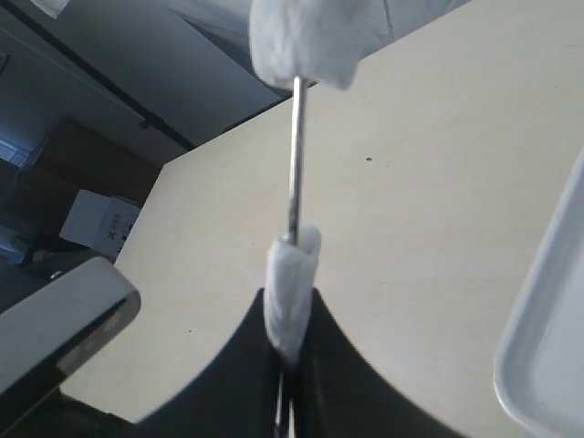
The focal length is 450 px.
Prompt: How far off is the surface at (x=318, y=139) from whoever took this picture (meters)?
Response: Its depth is about 0.588 m.

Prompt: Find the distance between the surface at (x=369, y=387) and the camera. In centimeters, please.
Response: Looks like 7.3 cm.

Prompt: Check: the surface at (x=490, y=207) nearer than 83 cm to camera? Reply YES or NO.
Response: YES

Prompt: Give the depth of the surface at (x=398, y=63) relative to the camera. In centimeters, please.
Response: That's 54.2 cm.

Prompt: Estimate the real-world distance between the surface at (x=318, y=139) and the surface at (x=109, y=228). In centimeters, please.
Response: 140.8 cm

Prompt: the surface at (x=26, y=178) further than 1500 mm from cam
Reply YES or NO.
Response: YES

